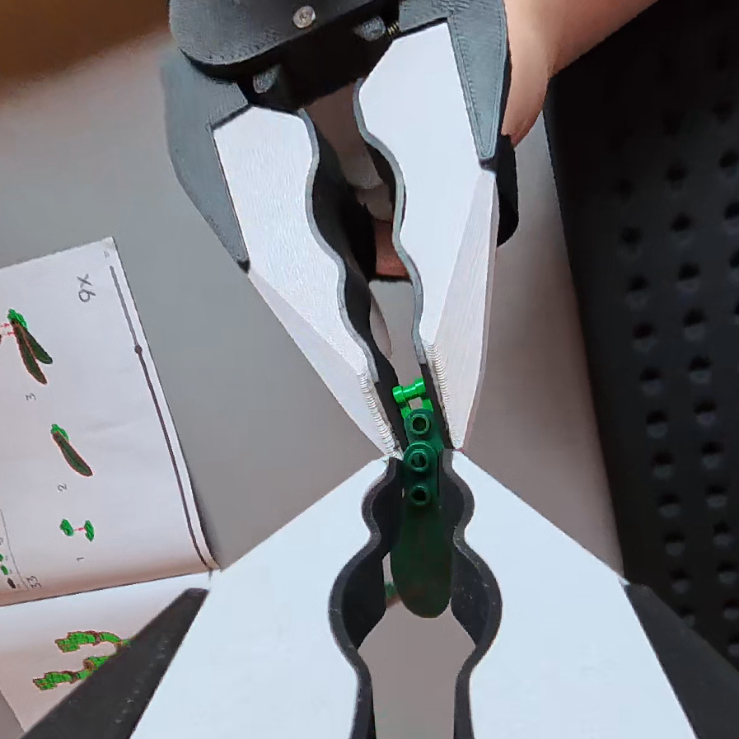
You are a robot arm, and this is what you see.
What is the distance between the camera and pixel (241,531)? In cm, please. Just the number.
39.6
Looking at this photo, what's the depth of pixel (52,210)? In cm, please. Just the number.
40.3
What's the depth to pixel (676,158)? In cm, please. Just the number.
31.7
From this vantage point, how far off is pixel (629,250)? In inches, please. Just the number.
12.7
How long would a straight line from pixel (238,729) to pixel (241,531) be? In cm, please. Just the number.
33.8
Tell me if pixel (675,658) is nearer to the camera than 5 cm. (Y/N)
N
